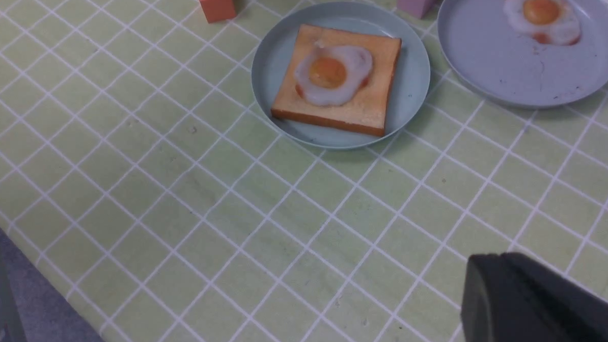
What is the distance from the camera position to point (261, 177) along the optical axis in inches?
18.14

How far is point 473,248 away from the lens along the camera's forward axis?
0.413 m

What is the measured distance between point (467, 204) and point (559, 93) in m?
0.162

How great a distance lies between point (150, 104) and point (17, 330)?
31.4 centimetres

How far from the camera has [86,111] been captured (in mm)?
514

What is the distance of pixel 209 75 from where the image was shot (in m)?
0.523

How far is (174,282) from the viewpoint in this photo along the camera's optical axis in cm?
42.2

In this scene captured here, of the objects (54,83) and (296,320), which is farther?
(54,83)

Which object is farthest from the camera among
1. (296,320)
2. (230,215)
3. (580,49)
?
(580,49)

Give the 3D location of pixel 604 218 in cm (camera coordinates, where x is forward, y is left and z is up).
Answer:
(41.6, -27.3, -4.3)

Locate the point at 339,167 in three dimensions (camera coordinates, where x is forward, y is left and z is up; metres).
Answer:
(0.459, -0.035, 0.003)

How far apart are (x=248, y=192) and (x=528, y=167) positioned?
0.272m

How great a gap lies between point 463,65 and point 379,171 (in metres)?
0.156

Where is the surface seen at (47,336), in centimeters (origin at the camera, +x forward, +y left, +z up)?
(120.9, 66.5, -43.0)

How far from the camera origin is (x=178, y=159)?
1.566ft

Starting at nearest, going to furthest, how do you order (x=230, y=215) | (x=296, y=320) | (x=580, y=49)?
1. (x=296, y=320)
2. (x=230, y=215)
3. (x=580, y=49)

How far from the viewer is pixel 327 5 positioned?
53.0 cm

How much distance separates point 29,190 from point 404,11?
1.470 ft

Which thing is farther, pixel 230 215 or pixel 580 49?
pixel 580 49

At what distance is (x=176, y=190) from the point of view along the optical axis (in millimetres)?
463

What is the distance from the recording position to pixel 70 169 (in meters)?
0.483

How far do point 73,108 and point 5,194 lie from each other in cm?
11.3

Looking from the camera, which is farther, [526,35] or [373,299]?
[526,35]
